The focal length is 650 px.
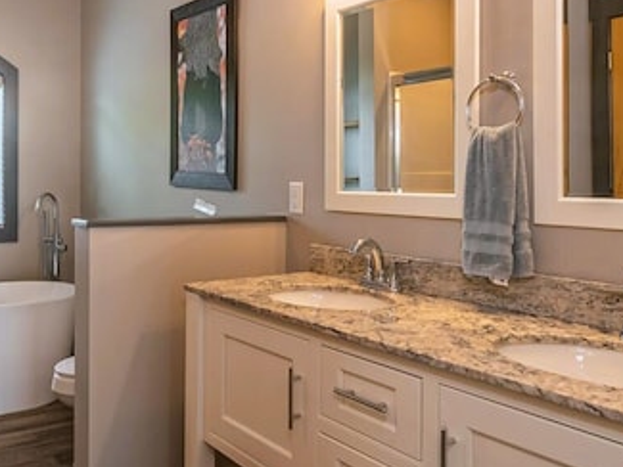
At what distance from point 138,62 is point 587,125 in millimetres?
2702

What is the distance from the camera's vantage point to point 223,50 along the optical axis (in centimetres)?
285

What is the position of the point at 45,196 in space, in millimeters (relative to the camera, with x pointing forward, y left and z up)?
(4256, 1775, 250)

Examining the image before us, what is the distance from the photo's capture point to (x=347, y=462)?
4.96ft

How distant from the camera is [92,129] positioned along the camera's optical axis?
4.20m

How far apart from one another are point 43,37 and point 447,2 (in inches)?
127

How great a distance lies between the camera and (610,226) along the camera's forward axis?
5.13 ft

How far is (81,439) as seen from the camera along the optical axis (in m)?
2.19

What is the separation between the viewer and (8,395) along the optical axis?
3408 mm

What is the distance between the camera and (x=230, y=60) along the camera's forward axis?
110 inches

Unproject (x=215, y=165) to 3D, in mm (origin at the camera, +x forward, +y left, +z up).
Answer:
(2951, 440, 312)

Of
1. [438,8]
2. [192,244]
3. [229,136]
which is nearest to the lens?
[438,8]

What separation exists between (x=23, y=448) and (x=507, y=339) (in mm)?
2433

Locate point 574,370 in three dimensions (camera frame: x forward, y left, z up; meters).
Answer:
(1.45, -0.57, -0.29)

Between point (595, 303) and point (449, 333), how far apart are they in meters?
0.38

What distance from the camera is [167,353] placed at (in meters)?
2.31

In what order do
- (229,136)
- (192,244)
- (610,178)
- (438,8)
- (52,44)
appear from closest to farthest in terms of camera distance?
(610,178)
(438,8)
(192,244)
(229,136)
(52,44)

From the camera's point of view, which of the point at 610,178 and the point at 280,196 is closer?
the point at 610,178

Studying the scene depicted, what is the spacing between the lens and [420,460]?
4.39 ft

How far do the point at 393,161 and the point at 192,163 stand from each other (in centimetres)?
133

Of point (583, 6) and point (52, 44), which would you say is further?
point (52, 44)

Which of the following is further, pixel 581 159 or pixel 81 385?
pixel 81 385

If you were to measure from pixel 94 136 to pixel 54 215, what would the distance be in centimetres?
61
